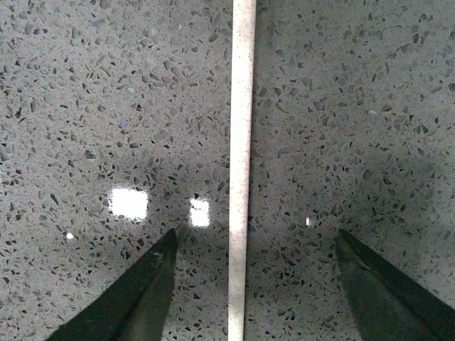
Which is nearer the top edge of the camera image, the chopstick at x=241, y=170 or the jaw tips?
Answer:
the chopstick at x=241, y=170
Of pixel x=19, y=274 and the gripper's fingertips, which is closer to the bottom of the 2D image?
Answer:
pixel x=19, y=274
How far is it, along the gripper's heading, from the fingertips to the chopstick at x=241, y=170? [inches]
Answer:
0.3
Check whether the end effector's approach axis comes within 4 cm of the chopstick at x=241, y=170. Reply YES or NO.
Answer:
YES
